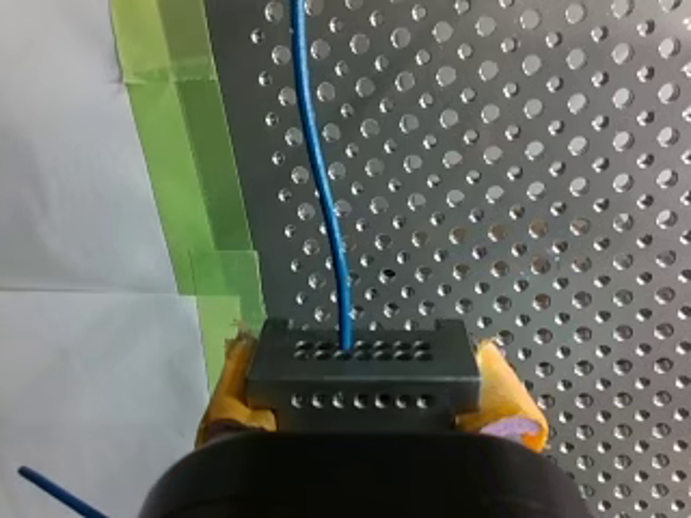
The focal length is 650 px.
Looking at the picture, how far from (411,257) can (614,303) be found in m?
0.107

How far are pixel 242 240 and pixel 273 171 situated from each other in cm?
4.4

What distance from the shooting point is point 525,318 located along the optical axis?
350 millimetres

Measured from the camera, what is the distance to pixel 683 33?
0.959 ft

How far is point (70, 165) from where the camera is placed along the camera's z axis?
1.205 ft

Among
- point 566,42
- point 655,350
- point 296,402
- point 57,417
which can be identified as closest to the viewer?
point 296,402

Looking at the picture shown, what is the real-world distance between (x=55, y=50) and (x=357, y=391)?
0.311m

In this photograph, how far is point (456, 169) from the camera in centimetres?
32.9

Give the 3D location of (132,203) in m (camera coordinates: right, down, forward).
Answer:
(-0.119, -0.031, 0.367)

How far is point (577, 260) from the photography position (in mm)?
336

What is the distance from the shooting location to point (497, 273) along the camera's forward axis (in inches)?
13.56

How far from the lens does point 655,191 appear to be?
1.033 feet

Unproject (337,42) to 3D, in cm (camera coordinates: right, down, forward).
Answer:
(-0.4, -10.5, 32.0)

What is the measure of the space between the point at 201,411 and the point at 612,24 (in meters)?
0.311

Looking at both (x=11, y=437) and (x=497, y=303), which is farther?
(x=11, y=437)

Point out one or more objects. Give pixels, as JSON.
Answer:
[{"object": "blue cable", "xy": [322, 195]}, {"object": "connector", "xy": [363, 361]}]

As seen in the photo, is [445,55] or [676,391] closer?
[445,55]

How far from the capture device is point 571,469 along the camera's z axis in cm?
37.1
